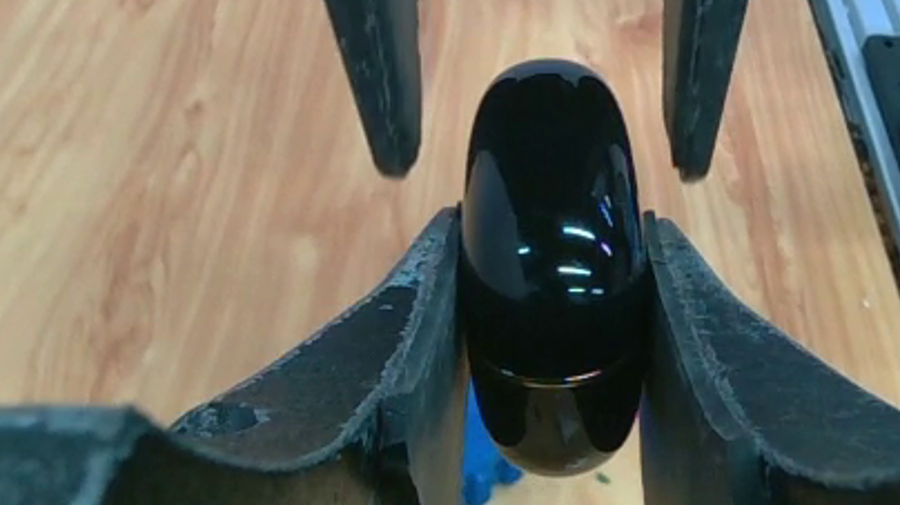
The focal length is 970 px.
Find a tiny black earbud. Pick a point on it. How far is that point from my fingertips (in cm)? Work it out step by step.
Where the fingertips would meet: at (560, 230), depth ≈ 14.9 cm
Tiny black earbud: at (555, 288), depth ≈ 10.8 cm
Ahead = object depth − fingertip depth = 10.8 − 14.9 = -4.1 cm
Right of the fingertips ≈ 0.0 cm
Down from the fingertips ≈ 0.2 cm
Distance = √(ahead² + right² + down²) = √((-4.1)² + 0.0² + 0.2²) = 4.1 cm
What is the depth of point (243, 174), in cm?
49.0
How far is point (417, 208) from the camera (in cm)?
48.8
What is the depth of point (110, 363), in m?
0.41
